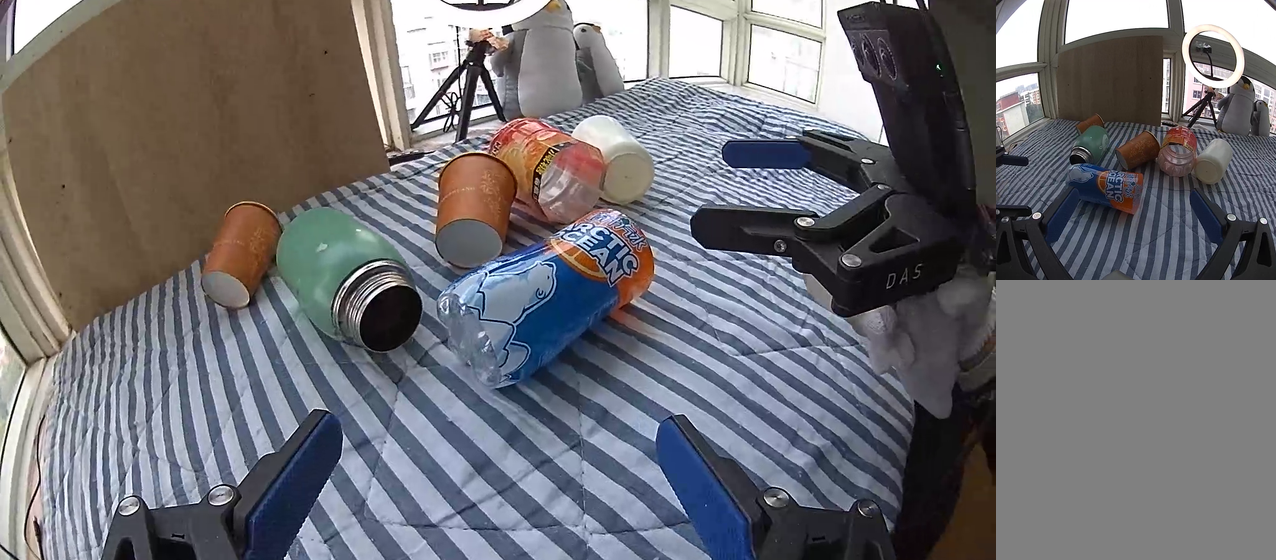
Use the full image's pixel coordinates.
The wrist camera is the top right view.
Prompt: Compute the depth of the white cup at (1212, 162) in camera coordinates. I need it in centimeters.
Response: From where the picture was taken, the white cup at (1212, 162) is about 22.3 centimeters away.

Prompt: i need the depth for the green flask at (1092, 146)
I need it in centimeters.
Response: The z-distance from the camera to the green flask at (1092, 146) is 28.5 centimeters.

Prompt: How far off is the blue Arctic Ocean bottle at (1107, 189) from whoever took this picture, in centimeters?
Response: The blue Arctic Ocean bottle at (1107, 189) has a depth from the camera of 17.7 centimeters.

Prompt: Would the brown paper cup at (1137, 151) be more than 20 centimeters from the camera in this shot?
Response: yes

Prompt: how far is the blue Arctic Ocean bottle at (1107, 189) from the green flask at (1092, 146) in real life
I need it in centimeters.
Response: The distance separating the green flask at (1092, 146) and the blue Arctic Ocean bottle at (1107, 189) is roughly 13.3 centimeters.

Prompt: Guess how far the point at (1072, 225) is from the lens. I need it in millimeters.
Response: The point at (1072, 225) sits 164 millimeters from the camera.

